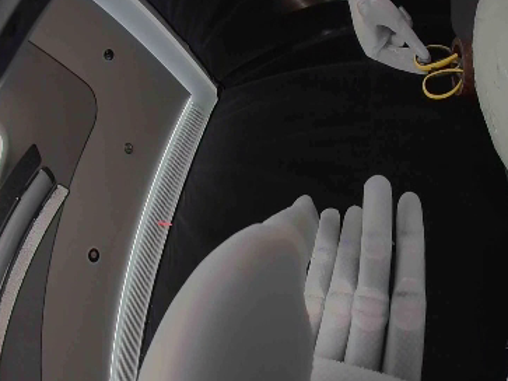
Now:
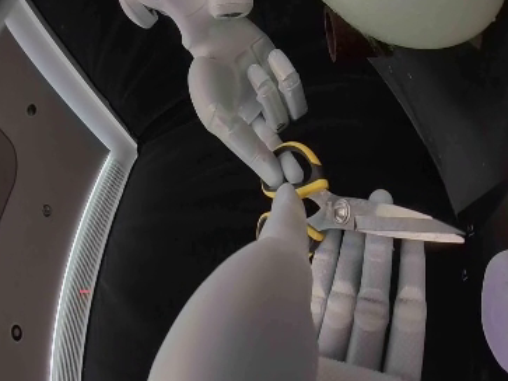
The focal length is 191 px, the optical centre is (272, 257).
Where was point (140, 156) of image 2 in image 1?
[220, 101]
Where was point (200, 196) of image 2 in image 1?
[288, 158]
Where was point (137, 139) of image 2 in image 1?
[218, 84]
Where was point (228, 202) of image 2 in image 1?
[317, 172]
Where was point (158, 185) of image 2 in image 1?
[242, 135]
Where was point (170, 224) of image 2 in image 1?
[254, 178]
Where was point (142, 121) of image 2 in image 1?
[224, 66]
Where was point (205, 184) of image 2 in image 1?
[293, 146]
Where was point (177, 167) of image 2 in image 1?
[262, 121]
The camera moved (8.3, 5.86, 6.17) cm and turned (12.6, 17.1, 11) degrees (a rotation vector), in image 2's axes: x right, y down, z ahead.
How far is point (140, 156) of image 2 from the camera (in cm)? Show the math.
Same point in image 1: (220, 101)
Lens distortion: too large to triangulate
Estimated depth ≈ 125.9 cm
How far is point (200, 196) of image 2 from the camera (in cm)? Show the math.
Same point in image 1: (288, 158)
Lens distortion: too large to triangulate
Estimated depth ≈ 79.5 cm
